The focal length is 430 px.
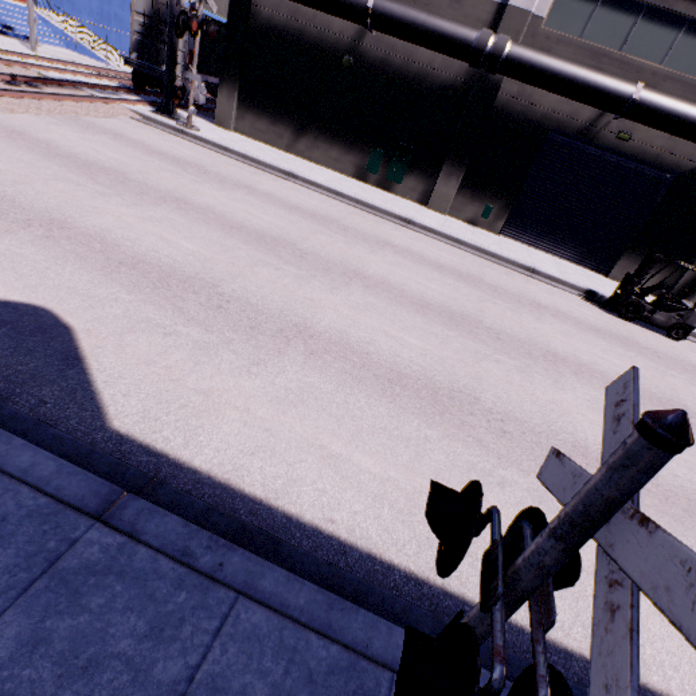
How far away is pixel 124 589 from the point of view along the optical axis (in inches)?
113

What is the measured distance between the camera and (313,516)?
4.22 meters

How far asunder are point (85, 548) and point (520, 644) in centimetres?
375

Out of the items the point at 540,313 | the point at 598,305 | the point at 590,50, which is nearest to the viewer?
the point at 540,313

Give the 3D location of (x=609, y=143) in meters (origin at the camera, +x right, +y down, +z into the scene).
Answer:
(10.21, -7.95, 17.62)

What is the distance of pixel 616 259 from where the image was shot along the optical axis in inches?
753

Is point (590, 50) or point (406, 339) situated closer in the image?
point (406, 339)

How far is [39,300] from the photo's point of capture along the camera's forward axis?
5.81 m

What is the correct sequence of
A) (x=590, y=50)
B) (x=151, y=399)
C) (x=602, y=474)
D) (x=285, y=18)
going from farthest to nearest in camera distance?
(x=285, y=18)
(x=590, y=50)
(x=151, y=399)
(x=602, y=474)

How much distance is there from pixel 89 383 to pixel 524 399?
269 inches

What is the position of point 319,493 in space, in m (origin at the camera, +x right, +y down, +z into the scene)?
(-0.31, 1.56, 4.49)

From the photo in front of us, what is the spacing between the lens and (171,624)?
2.79 meters

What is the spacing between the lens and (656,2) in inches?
620

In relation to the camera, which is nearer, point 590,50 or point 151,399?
point 151,399

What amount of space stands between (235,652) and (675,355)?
15.2 metres

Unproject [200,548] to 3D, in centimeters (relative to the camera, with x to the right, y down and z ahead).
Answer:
(-116, 159, 327)

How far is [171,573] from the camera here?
10.1 ft

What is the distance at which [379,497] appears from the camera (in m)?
4.71

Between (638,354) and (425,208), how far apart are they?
11.0m

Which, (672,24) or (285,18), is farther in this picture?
(285,18)

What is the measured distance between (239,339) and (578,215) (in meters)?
17.9

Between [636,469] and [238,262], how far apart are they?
871 cm

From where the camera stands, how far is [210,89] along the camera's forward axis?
76.7 ft
